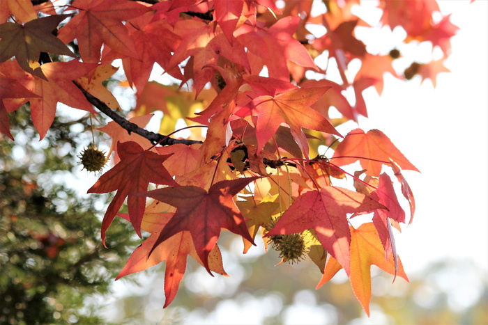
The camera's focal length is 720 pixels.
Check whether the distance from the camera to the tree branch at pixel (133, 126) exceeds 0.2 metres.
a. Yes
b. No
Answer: a.
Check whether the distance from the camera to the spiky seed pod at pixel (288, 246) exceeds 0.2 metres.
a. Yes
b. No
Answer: a.
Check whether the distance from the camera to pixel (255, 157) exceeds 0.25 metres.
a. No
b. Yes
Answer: b.
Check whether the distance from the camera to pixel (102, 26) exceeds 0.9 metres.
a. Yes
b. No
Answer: b.
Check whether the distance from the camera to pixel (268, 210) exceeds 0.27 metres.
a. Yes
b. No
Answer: a.
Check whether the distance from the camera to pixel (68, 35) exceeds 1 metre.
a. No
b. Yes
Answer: a.
